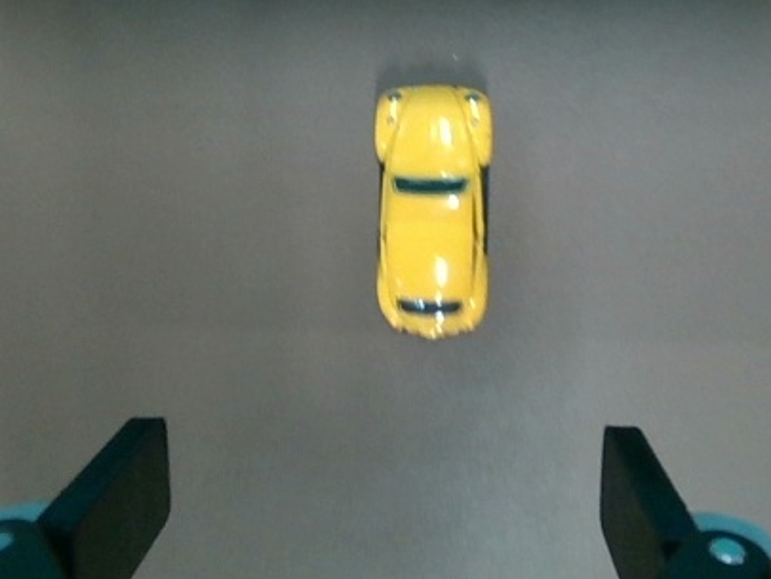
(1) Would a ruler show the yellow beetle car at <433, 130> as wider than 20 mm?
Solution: yes
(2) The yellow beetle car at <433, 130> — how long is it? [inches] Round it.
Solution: That's around 4 in.
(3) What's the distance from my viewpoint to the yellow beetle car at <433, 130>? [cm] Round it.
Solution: Estimated at 29 cm.
